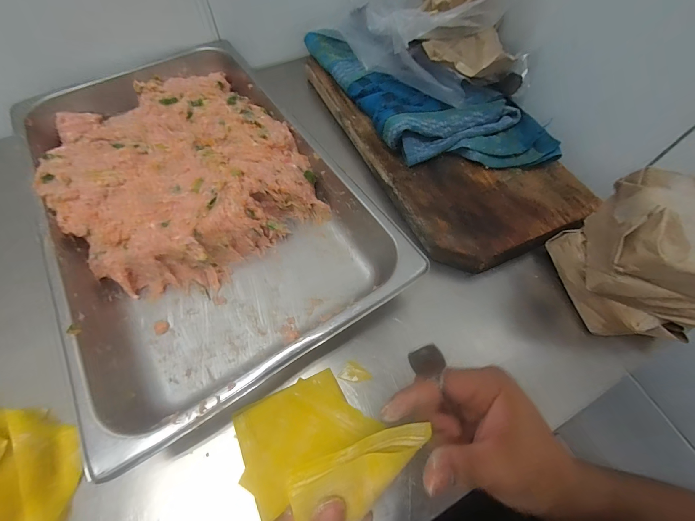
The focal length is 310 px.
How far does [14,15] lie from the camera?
0.49m

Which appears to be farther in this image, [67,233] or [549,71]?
[549,71]

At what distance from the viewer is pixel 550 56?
412 mm

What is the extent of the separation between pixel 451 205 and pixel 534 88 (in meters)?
0.24

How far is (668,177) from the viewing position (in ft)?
0.89

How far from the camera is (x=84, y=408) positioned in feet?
0.80

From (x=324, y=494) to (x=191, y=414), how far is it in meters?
0.12

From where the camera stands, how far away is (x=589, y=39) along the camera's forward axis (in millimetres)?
364

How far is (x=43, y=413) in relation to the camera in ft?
0.95

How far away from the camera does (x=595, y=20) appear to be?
35.5cm

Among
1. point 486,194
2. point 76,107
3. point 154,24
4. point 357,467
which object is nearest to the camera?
point 357,467

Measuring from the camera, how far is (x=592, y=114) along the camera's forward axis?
0.39 m

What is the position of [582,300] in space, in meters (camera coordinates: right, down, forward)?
(0.256, 0.043, 0.334)

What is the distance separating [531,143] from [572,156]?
76 mm

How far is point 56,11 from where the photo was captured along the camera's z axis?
0.52 meters

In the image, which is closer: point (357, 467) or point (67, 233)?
point (357, 467)

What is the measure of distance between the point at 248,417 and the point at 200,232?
0.20 m

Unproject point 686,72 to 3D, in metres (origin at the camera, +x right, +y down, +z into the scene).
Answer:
(0.330, -0.183, 0.298)

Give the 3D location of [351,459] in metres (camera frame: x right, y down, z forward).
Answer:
(0.002, 0.121, 0.185)

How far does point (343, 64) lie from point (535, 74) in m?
0.28

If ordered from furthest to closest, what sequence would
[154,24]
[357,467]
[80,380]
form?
[154,24], [80,380], [357,467]

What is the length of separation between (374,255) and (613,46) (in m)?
0.36

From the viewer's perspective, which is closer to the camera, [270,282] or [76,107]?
[270,282]
